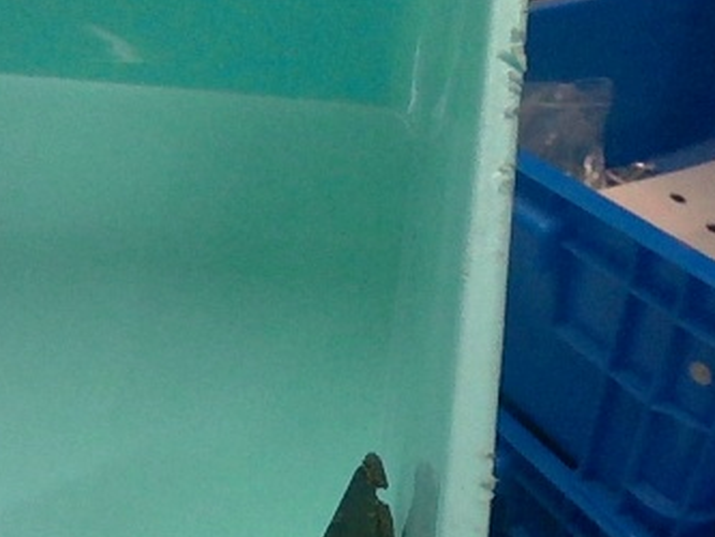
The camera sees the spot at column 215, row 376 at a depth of 17.9 cm.
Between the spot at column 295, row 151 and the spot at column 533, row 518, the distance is 36.8 cm.
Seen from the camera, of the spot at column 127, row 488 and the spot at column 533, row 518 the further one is the spot at column 533, row 518.
